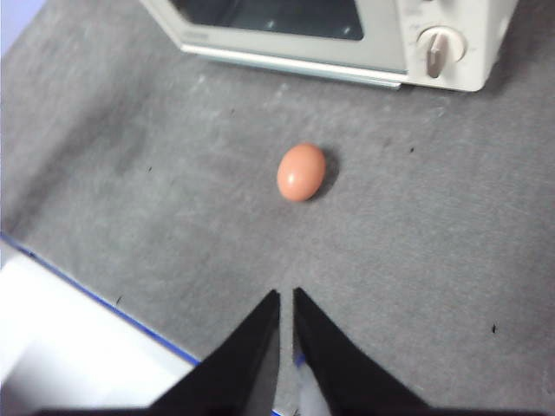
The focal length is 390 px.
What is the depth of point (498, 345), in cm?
27.9
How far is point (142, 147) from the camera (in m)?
0.50
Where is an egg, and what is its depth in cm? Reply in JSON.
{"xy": [301, 169], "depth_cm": 35.5}
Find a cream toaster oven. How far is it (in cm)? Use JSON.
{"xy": [440, 43], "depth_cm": 29.0}
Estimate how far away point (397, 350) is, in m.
0.30
